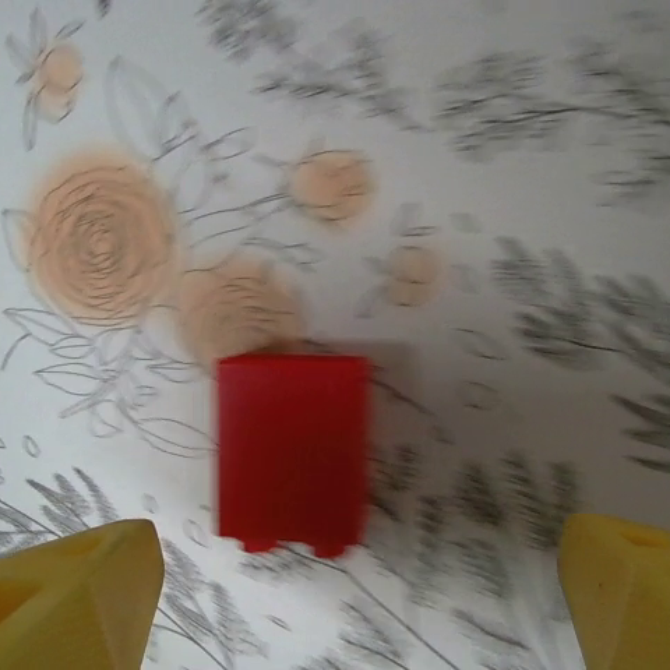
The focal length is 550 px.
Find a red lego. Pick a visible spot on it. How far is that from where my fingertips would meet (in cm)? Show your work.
Where the fingertips would meet: pixel (361, 542), depth ≈ 9.3 cm
Red lego: pixel (292, 411), depth ≈ 11.0 cm
Forward = object depth − fingertip depth = 11.0 − 9.3 = 1.7 cm
Right of the fingertips ≈ -1.4 cm
Down from the fingertips ≈ -2.0 cm
Straight-line distance = √(forward² + right² + down²) = √(1.7² + (-1.4)² + (-2.0)²) = 3.0 cm
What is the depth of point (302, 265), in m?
0.125
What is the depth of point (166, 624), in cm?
13.3
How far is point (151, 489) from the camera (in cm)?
13.3
